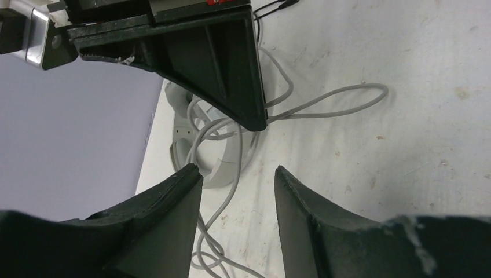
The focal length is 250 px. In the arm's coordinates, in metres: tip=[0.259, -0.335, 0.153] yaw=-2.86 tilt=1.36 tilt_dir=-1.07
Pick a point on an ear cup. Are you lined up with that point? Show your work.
Ear cup: at (176, 92)
Where the gripper would land if it went straight down: (344, 198)
Error right in the picture ~ -0.195 m
Error up in the picture ~ 0.167 m
Picture right, in the arm's axes = (cos(yaw), sin(yaw)) = (cos(-2.86), sin(-2.86)) = (-0.961, -0.278)
Picture up, in the arm's axes = (-sin(yaw), cos(yaw)) = (0.278, -0.961)
Move = error right * picture right + error up * picture up = -0.195 * (-0.961, -0.278) + 0.167 * (0.278, -0.961) = (0.234, -0.106) m
Goal = tip + move = (0.259, -0.335) + (0.234, -0.106) = (0.493, -0.441) m
Length of the move = sqrt(0.234**2 + (-0.106)**2) = 0.257 m
Lined up (within 0.02 m)? 0.257 >= 0.02, so no
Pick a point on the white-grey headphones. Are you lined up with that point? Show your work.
White-grey headphones: at (219, 176)
Where the gripper would land if it went straight down: (344, 198)
Error right in the picture ~ -0.148 m
Error up in the picture ~ 0.041 m
Picture right, in the arm's axes = (cos(yaw), sin(yaw)) = (cos(-2.86), sin(-2.86)) = (-0.961, -0.278)
Picture up, in the arm's axes = (-sin(yaw), cos(yaw)) = (0.278, -0.961)
Move = error right * picture right + error up * picture up = -0.148 * (-0.961, -0.278) + 0.041 * (0.278, -0.961) = (0.154, 0.002) m
Goal = tip + move = (0.259, -0.335) + (0.154, 0.002) = (0.413, -0.333) m
Length of the move = sqrt(0.154**2 + 0.002**2) = 0.154 m
Lined up (within 0.02 m)? 0.154 >= 0.02, so no
